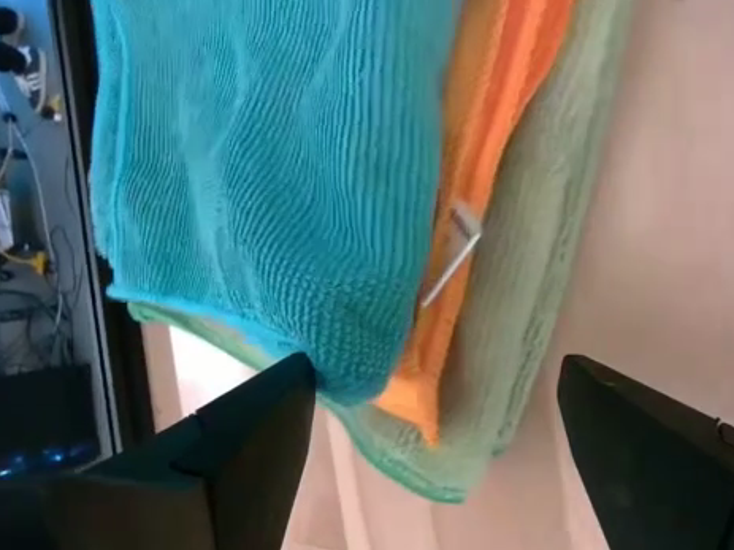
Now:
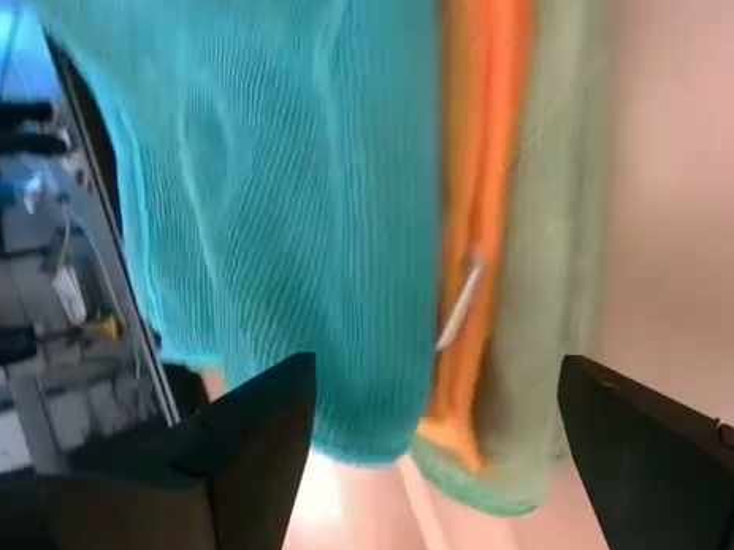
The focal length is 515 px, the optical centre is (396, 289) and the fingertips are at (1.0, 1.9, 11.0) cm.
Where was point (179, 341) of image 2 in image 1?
[134, 276]
